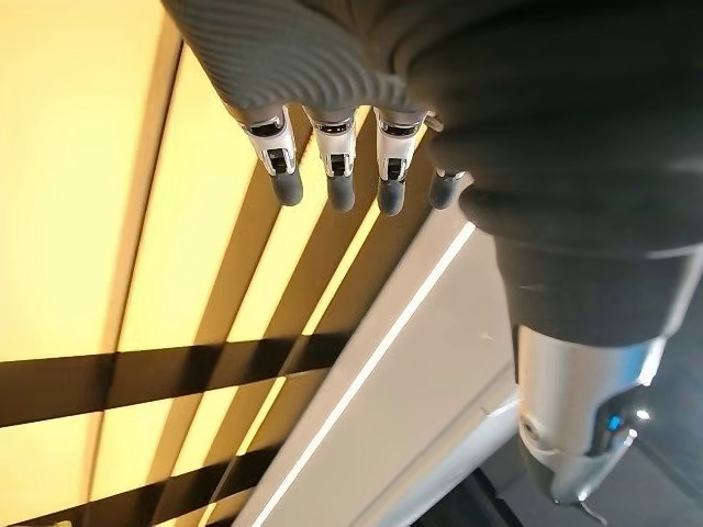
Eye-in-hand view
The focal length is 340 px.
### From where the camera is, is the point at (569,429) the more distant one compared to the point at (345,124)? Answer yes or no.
No.

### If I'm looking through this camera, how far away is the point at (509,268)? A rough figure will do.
7 cm.

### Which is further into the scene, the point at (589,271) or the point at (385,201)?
The point at (385,201).

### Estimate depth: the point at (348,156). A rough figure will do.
16 cm.

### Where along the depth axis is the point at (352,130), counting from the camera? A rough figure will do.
15 cm.

